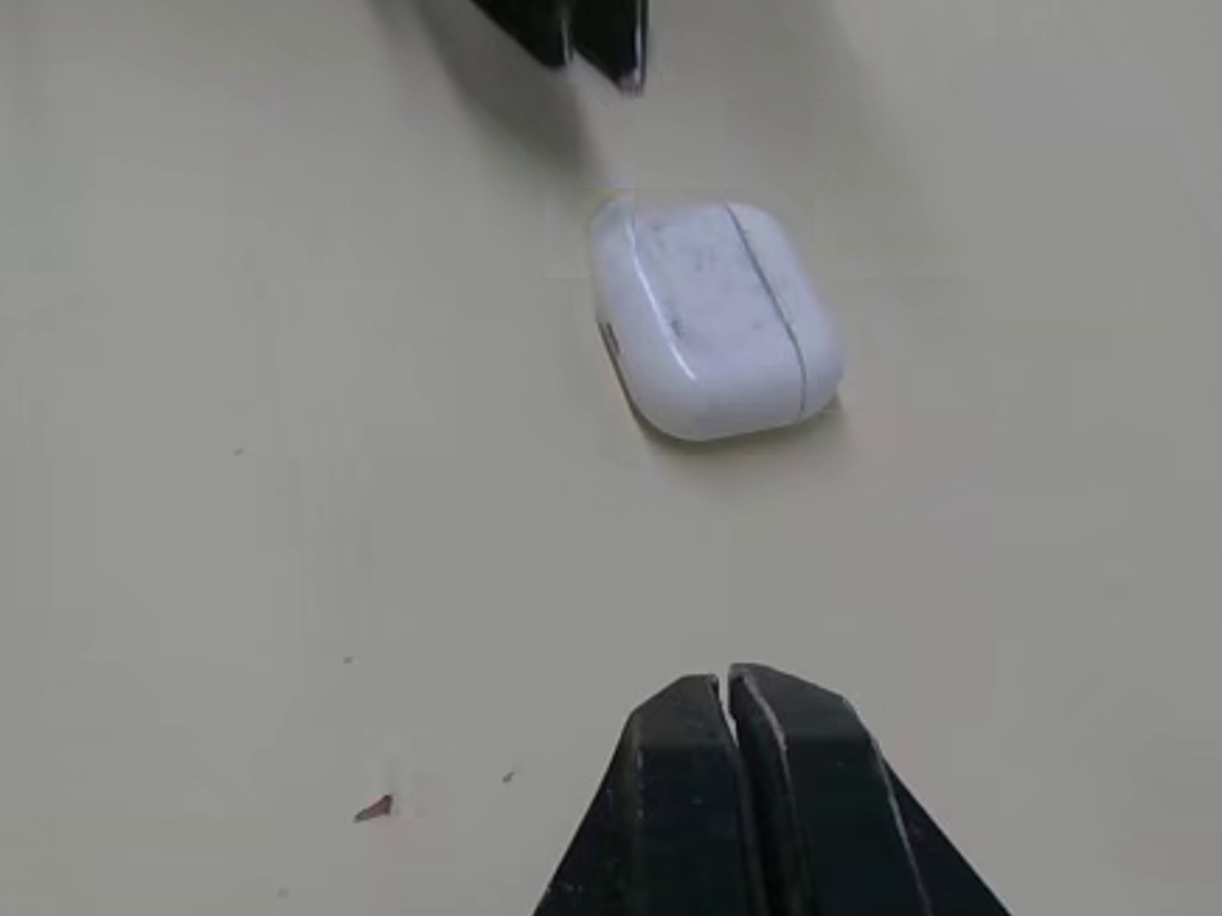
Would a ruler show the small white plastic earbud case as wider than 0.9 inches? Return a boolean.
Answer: true
